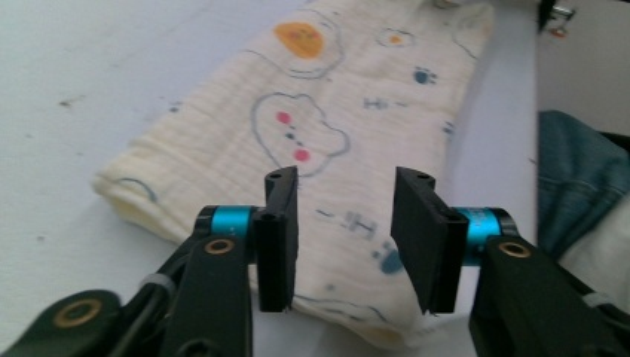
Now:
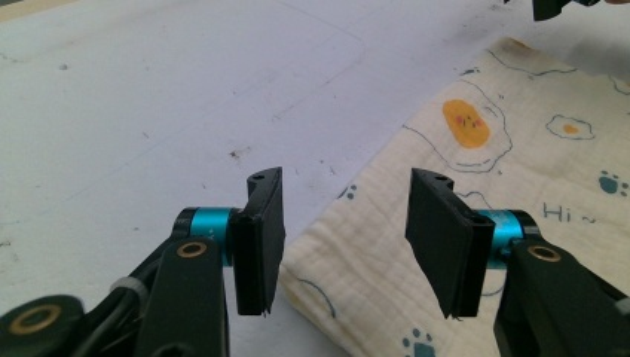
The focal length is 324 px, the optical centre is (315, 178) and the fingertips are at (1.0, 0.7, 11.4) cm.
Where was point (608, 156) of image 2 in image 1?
[423, 56]
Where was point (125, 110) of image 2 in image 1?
out of view
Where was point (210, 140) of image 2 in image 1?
[36, 94]
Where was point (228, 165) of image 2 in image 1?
[57, 114]
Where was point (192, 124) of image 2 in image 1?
[15, 82]
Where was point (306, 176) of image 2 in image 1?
[144, 111]
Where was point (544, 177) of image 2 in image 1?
[368, 79]
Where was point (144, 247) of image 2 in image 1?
out of view
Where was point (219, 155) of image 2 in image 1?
[46, 106]
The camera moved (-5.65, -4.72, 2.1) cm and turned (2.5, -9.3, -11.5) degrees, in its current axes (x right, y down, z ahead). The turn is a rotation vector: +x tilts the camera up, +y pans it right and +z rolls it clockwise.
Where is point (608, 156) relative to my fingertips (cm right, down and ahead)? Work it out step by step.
In image 1: (423, 56)
Lens distortion: small
Corrected for the turn = (423, 56) rotated by (-2.5, 9.3, 11.5) degrees = (506, 94)
Parallax in x = 506 - 608 = -102 px
Pixels from centre = 506 - 315 = 191 px
Depth = (focal length × move right - pixels from centre × move ahead) / parallax = (324 × (-5.65) - 191 × 2.1) / (-102) = (-1830.6 - 401.1) / (-102) = -2231.7 / (-102) = 21.9 cm
Right of the camera ≈ 20.1 cm
Down from the camera ≈ -1.5 cm
Offset = (right, down, depth) - fingertips = (20.1, -1.5, 21.9) - (1.0, 0.7, 11.4) = (19.1, -2.2, 10.5) cm
If I closed now, would that point be between the fingertips? no
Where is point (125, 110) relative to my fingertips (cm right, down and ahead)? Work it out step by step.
In image 1: out of view, so can't triangulate
Depth by eye ≈ 21.0 cm
Right of the camera = (x - centre x) × depth / focal length = (125 - 315) × 21.0 / 324 = -12.3 cm
Down from the camera = (y - centre y) × depth / focal length = (110 - 178) × 21.0 / 324 = -4.4 cm
Offset = (right, down, depth) - fingertips = (-12.3, -4.4, 21.0) - (1.0, 0.7, 11.4) = (-13.3, -5.1, 9.6) cm
If I closed now, would that point be between the fingertips? no
